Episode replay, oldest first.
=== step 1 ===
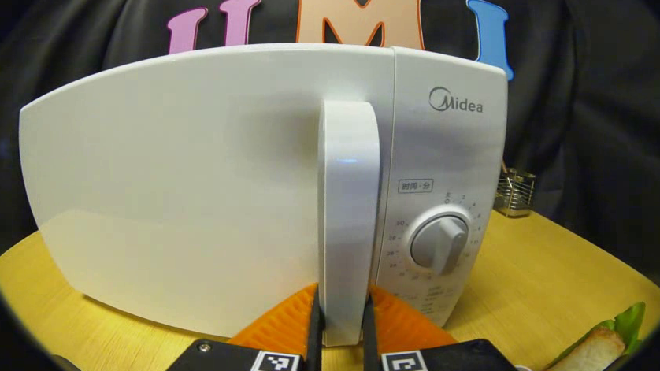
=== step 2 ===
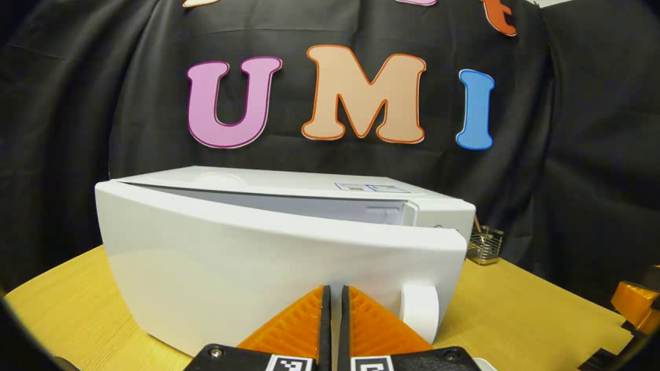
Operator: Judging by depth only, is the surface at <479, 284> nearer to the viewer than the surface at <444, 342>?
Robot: No
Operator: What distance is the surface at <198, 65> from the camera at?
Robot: The estimated depth of the surface at <198, 65> from the camera is 24 inches.
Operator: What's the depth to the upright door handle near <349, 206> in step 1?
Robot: The upright door handle near <349, 206> in step 1 sits 3 inches from the camera.
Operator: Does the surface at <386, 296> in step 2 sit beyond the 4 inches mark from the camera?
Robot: Yes
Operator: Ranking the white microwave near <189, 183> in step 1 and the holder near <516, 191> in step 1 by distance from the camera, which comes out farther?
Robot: Seen from the camera, of the white microwave near <189, 183> in step 1 and the holder near <516, 191> in step 1 the further one is the holder.
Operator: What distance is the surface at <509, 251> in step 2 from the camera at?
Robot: The z-distance from the camera to the surface at <509, 251> in step 2 is 31 inches.
